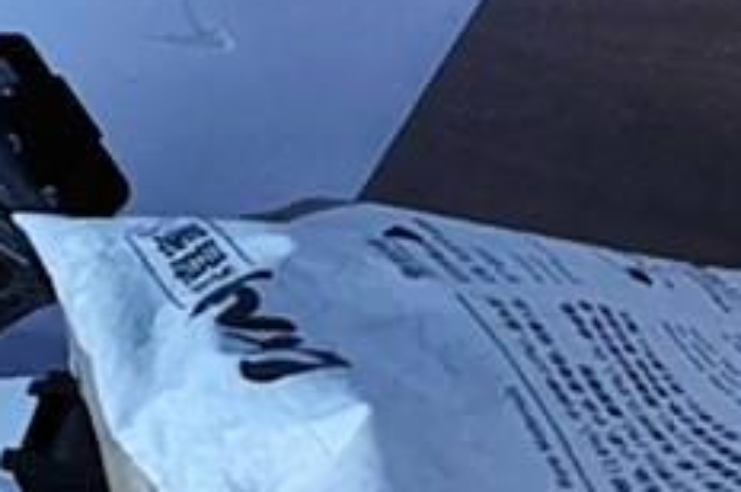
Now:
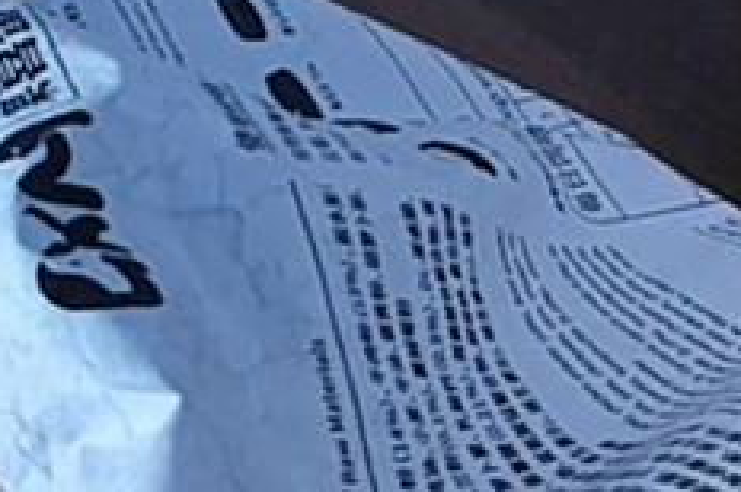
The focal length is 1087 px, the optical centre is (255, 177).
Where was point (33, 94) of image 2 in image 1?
moved
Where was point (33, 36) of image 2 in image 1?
moved
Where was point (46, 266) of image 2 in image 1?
moved
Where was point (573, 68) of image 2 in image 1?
[726, 248]
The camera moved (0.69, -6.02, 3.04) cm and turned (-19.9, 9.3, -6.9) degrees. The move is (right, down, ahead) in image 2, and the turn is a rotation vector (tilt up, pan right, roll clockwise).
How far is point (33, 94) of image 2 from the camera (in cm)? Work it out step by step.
Match in image 1: it moved, so can't triangulate
Depth by eye ≈ 16.0 cm
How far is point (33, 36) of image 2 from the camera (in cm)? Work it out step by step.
Match in image 1: it moved, so can't triangulate
Depth by eye ≈ 17.0 cm
